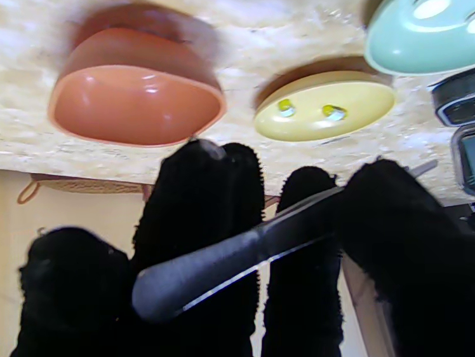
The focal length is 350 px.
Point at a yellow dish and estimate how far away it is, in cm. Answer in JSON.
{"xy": [332, 102], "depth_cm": 27.1}
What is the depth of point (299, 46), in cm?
20.5
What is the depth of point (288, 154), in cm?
42.0
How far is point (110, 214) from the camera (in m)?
0.488
